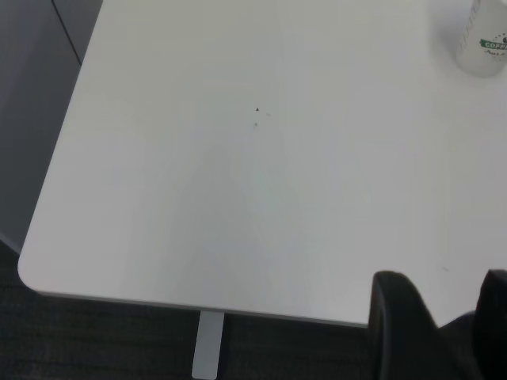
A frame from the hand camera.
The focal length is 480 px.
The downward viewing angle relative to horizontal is 64 degrees.
